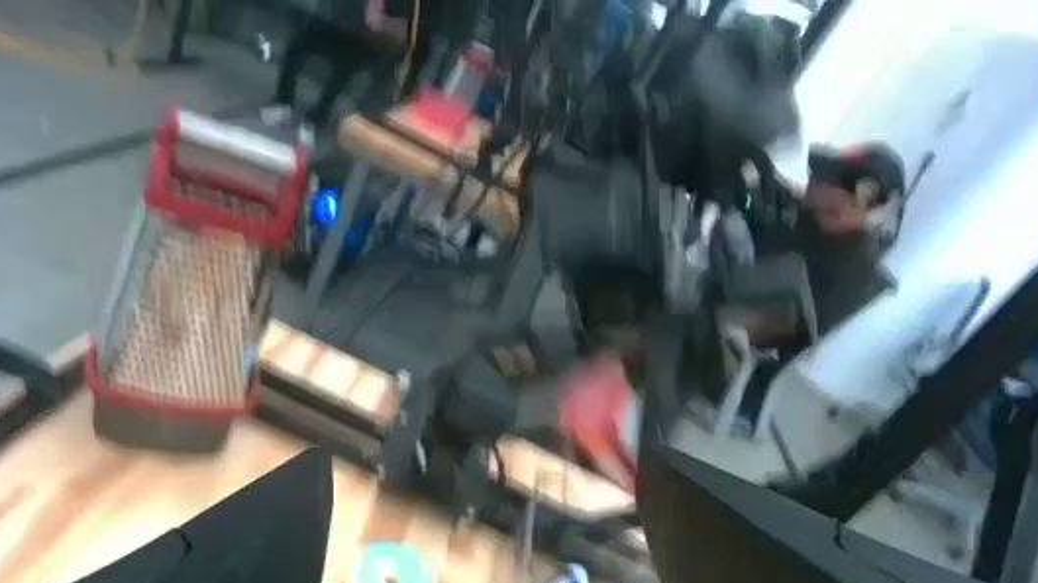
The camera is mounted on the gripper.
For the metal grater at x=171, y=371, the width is 0.12 metres.
